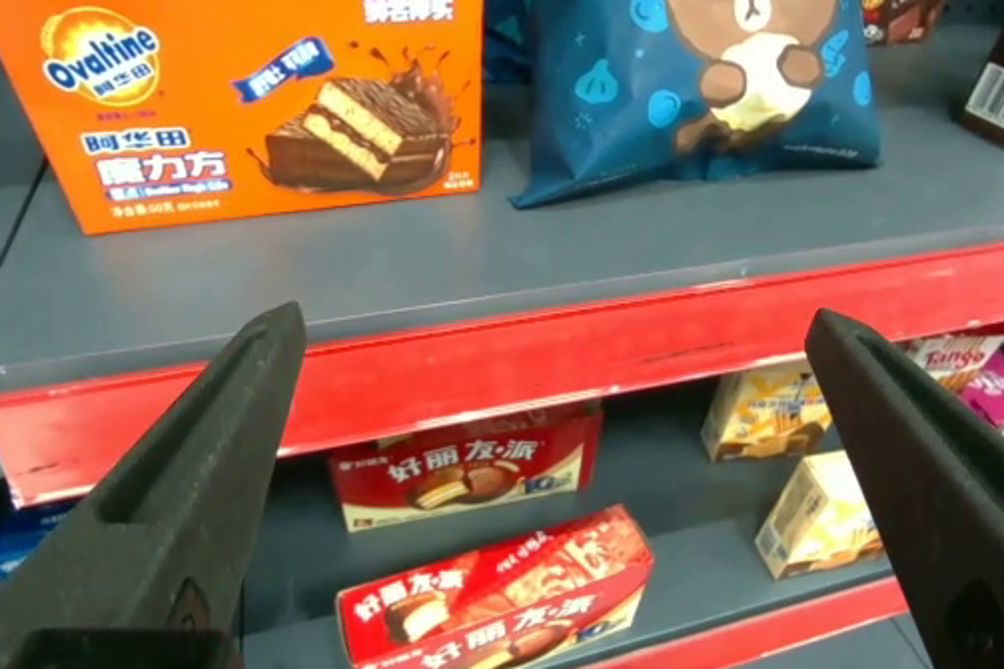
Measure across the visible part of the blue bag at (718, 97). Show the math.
Actual span ~ 16.1 cm
Edges: (535, 97), (871, 97)
Span in pixels = 871 - 535 = 336 px
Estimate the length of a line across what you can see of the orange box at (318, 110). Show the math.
Actual span ~ 17.5 cm
Edges: (26, 110), (480, 110)
Span in pixels = 480 - 26 = 454 px
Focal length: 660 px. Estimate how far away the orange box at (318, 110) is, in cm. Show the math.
Distance = focal length * actual span / span in pixels = 660 * 17.5 / 454 = 25.4 cm
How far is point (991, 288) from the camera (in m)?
0.32
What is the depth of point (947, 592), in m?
0.08
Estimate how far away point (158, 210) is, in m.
0.28
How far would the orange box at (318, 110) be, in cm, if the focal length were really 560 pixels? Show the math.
Distance = focal length * actual span / span in pixels = 560 * 17.5 / 454 = 21.6 cm
